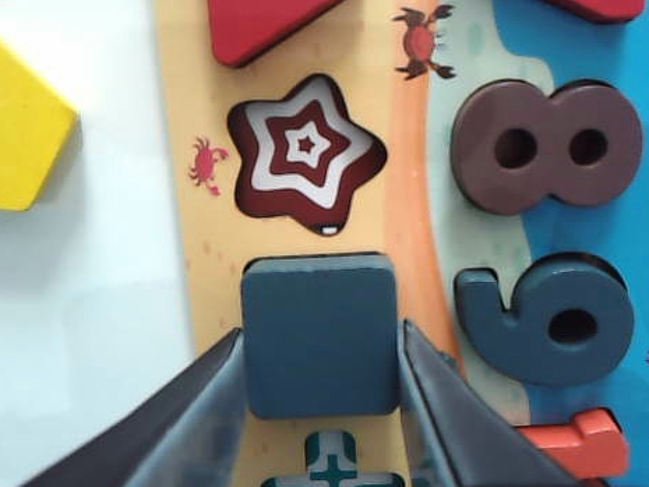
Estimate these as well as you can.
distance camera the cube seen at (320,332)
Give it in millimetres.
The camera is 121 mm from the cube seen at (320,332).
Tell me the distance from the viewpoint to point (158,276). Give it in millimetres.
It's about 158 mm away.
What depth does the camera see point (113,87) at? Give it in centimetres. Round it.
15 cm.
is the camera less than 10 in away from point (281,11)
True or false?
true
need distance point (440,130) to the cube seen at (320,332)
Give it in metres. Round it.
Roughly 0.06 m.
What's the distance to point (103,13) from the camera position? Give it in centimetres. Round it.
Roughly 14 cm.
